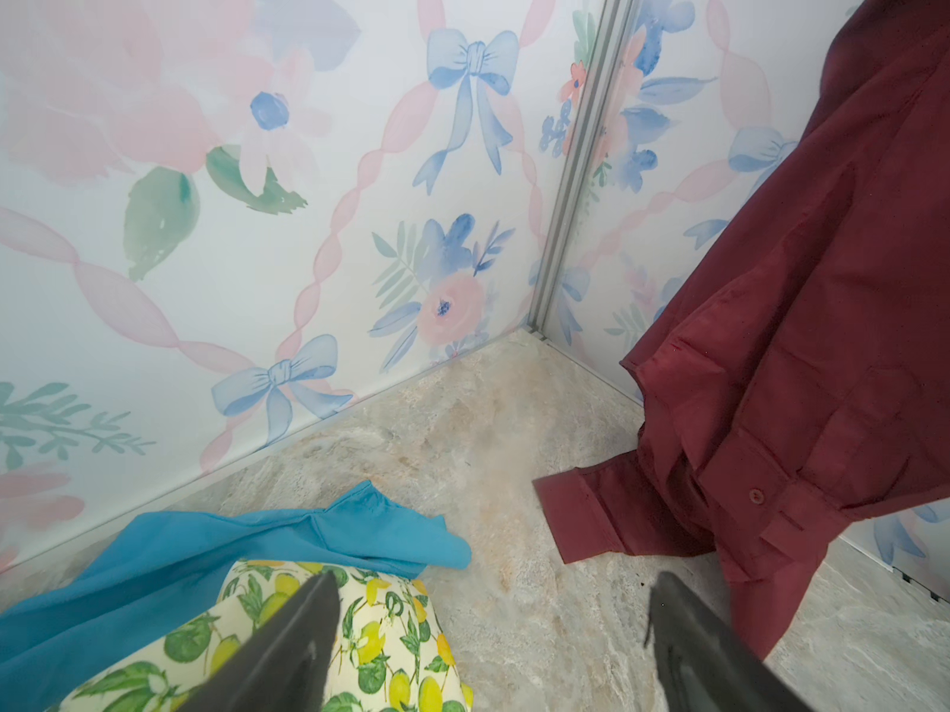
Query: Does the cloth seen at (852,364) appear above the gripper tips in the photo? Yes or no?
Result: Yes.
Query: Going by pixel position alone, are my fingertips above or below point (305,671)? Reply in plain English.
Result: In the camera image, the fingertips are above point (305,671).
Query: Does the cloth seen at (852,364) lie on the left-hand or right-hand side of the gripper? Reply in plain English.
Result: Right!
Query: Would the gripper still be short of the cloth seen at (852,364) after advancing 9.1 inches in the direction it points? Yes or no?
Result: No
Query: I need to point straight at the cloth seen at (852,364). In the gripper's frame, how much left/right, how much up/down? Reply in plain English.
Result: Go 10.0 inches to the right and 1.5 inches down.
